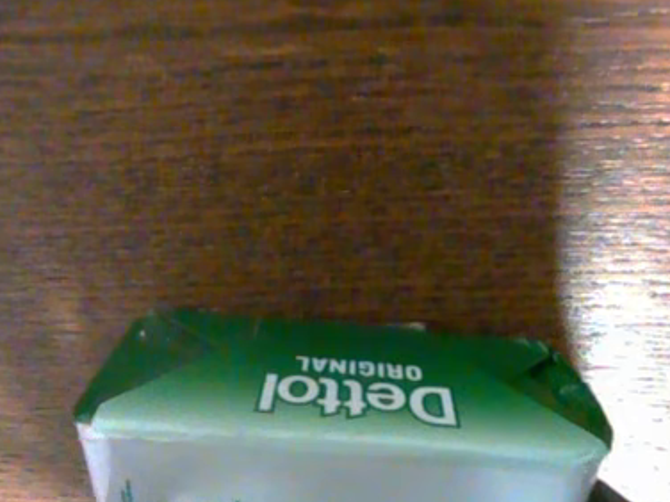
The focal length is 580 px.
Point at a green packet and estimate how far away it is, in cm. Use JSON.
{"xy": [343, 467], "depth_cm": 5.7}
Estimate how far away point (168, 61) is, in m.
0.064
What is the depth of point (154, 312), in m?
0.078
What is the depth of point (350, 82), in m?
0.065
